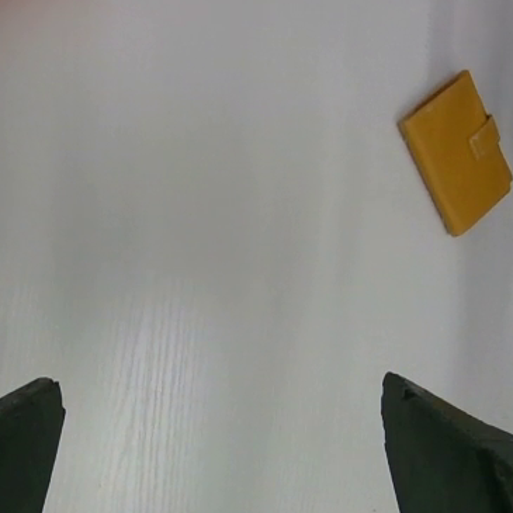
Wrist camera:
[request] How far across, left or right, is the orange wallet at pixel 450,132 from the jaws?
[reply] right by 17.7 cm
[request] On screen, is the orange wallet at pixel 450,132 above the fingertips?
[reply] yes
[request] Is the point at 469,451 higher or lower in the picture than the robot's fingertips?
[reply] lower
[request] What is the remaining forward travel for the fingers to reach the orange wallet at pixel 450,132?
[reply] 30.2 cm
